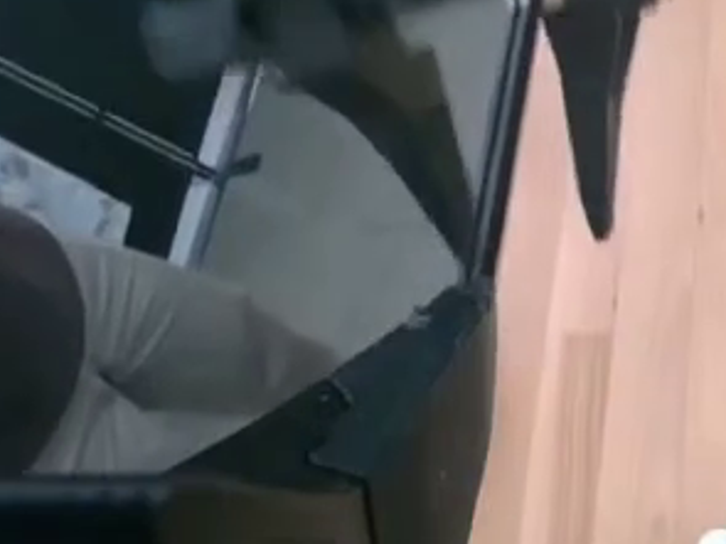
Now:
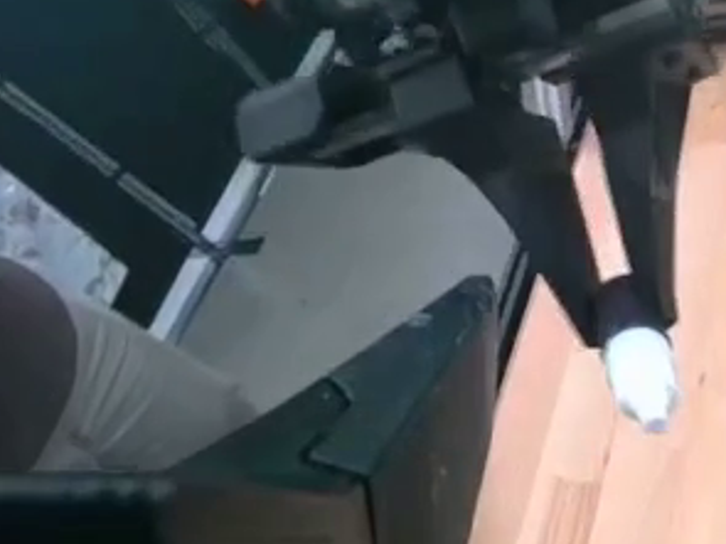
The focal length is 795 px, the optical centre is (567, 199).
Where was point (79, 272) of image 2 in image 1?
[84, 217]
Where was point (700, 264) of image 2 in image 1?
[686, 94]
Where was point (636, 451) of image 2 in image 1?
[643, 289]
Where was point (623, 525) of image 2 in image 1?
[640, 369]
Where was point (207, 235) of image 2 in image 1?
[204, 160]
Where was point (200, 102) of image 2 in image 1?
hidden
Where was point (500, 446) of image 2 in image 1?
[507, 312]
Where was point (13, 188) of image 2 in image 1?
out of view
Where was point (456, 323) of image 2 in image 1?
on the gripper
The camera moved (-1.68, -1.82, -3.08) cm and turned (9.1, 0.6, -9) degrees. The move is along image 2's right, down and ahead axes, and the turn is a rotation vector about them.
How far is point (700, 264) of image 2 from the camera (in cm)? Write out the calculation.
In image 1: (686, 94)
Lens distortion: small
Corrected for the turn = (686, 94) rotated by (-9.1, -0.6, 9) degrees = (682, 239)
Disparity in y = 239 − 264 = -25 px
Pixels from centre = 239 − 199 = 40 px
Depth = (focal length × move down − pixels from centre × move ahead) / disparity = (795 × (-1.82) − 40 × (-3.08)) / (-25) = (-1446.9 − (-123.2)) / (-25) = -1323.7 / (-25) = 52.9 cm
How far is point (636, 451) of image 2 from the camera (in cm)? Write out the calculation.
In image 1: (643, 289)
Lens distortion: small
Corrected for the turn = (643, 289) rotated by (-9.1, -0.6, 9) degrees = (611, 430)
Disparity in x = 611 − 636 = -25 px
Pixels from centre = 611 − 567 = 44 px
Depth = (focal length × move right − pixels from centre × move ahead) / disparity = (795 × (-1.68) − 44 × (-3.08)) / (-25) = (-1335.6 − (-135.52)) / (-25) = -1200.08 / (-25) = 48.0 cm
